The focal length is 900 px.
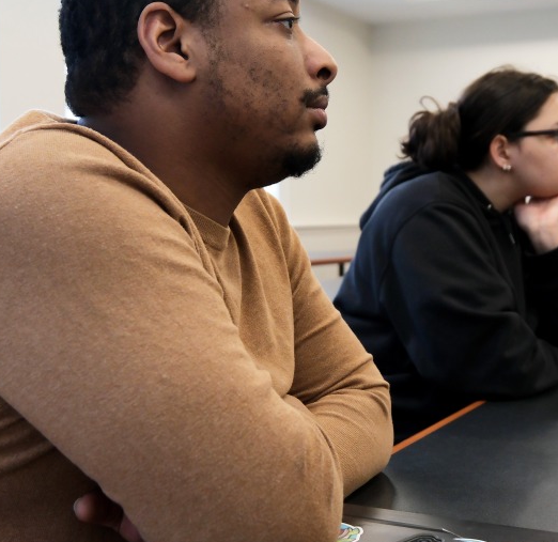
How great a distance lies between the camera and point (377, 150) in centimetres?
841

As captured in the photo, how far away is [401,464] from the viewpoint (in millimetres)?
1195

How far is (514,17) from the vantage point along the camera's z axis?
7.71 metres

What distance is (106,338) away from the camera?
0.68 metres

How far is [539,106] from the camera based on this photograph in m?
2.11

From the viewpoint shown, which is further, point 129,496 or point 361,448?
point 361,448

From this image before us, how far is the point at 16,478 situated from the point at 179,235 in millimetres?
263

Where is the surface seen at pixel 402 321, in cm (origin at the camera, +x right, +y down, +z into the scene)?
(25, 10, 183)

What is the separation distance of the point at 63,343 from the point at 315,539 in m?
0.25

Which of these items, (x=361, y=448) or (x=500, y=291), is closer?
(x=361, y=448)

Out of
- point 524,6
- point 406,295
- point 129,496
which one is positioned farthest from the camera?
point 524,6

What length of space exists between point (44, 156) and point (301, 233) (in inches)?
258

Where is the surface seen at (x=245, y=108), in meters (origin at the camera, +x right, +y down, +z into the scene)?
(-0.04, -0.18, 0.97)

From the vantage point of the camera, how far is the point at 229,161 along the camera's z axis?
1009 mm

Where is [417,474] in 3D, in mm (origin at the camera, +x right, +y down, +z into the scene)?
(177, 259, 1148)

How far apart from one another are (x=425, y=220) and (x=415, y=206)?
0.04m

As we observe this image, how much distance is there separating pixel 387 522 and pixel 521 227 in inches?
54.3

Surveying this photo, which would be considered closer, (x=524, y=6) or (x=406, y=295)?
(x=406, y=295)

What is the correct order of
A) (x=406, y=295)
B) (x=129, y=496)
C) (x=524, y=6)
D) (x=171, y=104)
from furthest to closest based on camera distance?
(x=524, y=6) > (x=406, y=295) > (x=171, y=104) > (x=129, y=496)

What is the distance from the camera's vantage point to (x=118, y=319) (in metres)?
0.69

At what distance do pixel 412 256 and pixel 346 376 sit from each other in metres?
0.60

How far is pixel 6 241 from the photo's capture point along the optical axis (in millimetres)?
707

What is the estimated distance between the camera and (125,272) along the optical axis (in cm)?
71
